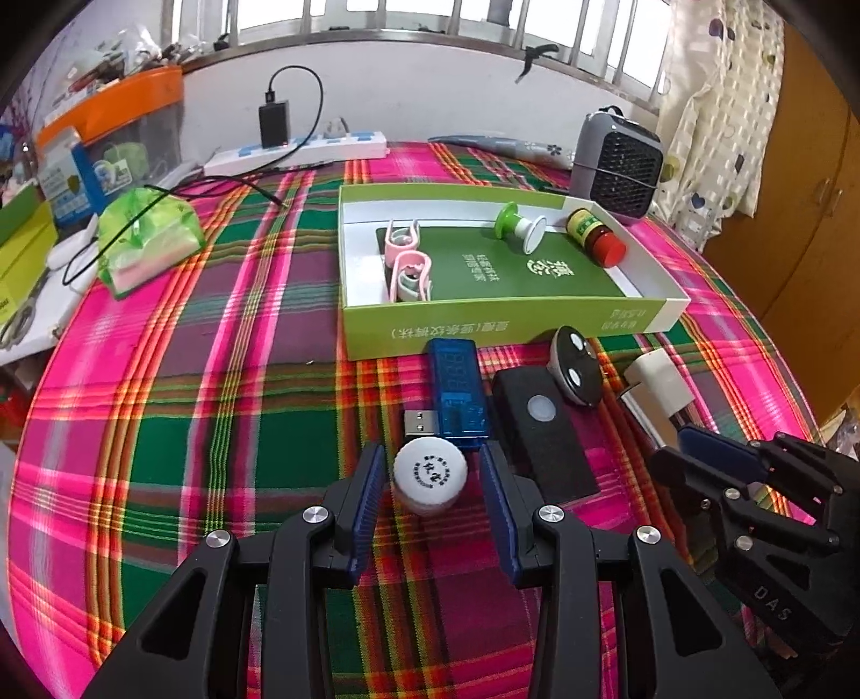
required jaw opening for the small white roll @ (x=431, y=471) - 27 mm
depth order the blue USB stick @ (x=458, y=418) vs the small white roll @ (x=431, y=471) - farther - the blue USB stick
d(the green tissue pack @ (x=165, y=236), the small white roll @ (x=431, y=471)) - 249 mm
